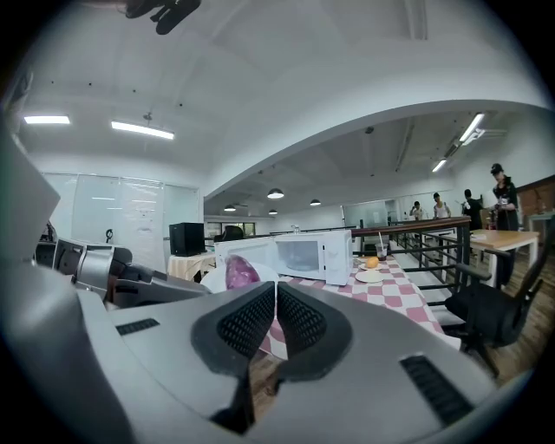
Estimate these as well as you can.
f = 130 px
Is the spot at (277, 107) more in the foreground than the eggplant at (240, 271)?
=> no
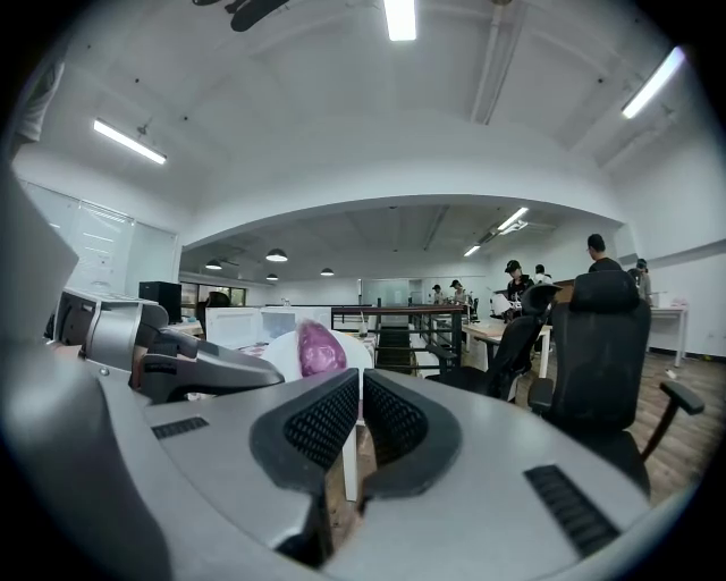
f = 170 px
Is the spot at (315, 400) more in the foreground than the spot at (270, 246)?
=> yes
